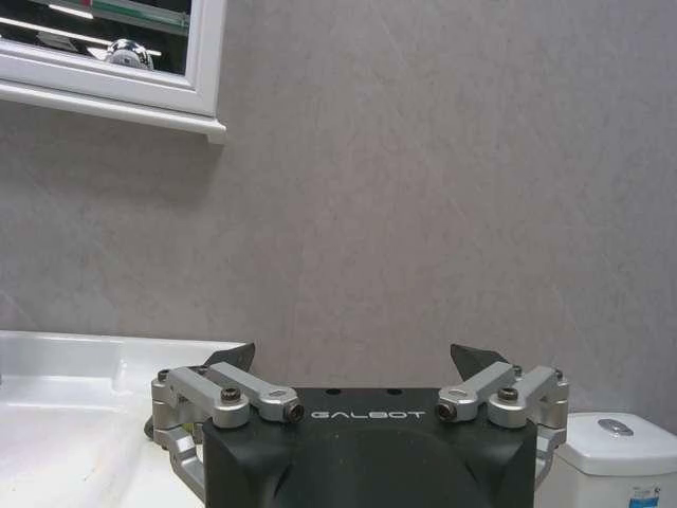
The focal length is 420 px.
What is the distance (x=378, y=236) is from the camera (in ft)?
2.76

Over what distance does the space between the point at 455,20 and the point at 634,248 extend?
0.70 metres

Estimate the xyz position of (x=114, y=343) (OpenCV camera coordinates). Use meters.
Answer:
(-0.381, 0.151, 0.715)

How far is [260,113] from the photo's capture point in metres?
0.76

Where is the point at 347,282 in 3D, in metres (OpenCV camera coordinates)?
(0.031, 0.050, 0.841)

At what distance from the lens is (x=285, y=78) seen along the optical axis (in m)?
0.76

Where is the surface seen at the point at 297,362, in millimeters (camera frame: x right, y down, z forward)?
(-70, 215, 840)

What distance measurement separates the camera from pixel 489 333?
93.2 cm

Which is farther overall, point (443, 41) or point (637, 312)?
point (637, 312)

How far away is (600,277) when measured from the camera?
3.228 ft

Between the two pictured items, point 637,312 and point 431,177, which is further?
point 637,312

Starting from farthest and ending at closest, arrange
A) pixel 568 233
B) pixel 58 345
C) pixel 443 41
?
pixel 568 233 > pixel 443 41 > pixel 58 345

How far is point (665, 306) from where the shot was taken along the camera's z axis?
3.434 ft

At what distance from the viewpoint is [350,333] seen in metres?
0.86

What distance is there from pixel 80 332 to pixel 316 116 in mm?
583

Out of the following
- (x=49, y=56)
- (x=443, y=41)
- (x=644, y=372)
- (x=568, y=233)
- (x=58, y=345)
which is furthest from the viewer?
(x=644, y=372)

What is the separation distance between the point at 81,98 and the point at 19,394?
46.0 cm

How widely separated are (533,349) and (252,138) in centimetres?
79.0

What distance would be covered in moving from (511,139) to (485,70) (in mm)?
156

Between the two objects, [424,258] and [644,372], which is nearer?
[424,258]

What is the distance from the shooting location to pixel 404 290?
87.2 cm

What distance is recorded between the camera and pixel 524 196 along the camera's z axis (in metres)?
0.91

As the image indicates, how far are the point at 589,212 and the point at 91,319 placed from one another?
42.71 inches
